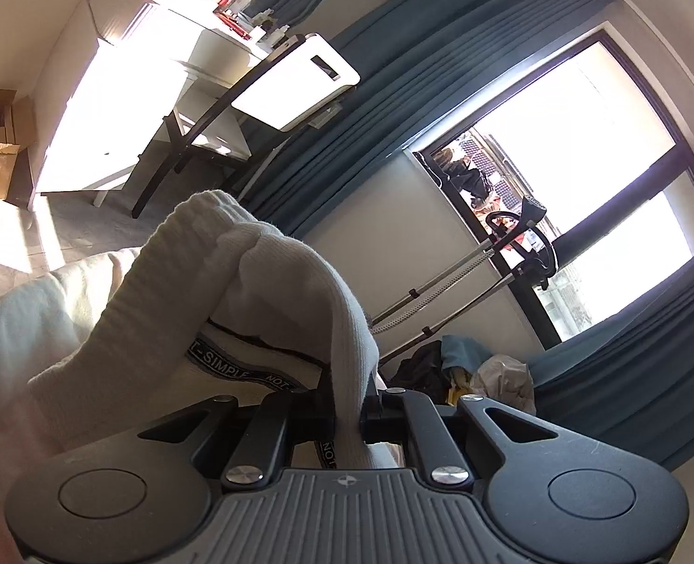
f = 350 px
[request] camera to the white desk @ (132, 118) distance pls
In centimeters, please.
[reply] ~76.1 centimeters
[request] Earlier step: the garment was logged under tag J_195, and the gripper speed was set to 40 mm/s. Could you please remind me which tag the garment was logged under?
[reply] J_195
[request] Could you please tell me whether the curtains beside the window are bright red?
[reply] No, they are dark blue.
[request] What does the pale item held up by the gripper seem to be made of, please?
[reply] It seems to be made of soft fabric.
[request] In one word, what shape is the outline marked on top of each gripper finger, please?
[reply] Oval
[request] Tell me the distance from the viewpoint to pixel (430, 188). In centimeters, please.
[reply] ~155.2 centimeters
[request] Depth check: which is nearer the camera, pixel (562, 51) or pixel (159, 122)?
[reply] Pixel (159, 122)
